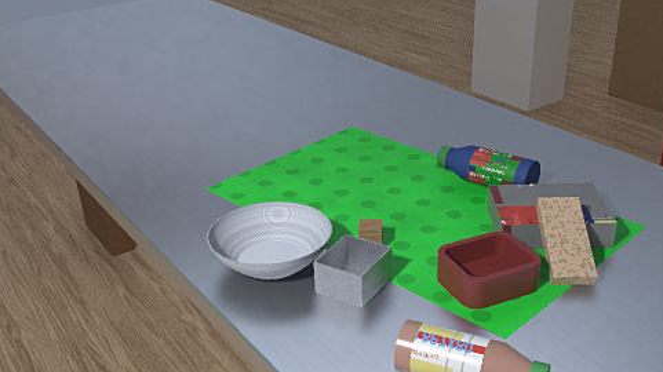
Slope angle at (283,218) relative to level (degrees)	52
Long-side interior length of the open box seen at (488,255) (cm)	8
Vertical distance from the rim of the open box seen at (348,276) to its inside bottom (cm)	4
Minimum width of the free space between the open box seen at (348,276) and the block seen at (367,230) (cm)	3
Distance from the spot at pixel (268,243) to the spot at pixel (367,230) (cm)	12
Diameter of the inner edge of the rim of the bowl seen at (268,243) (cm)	14
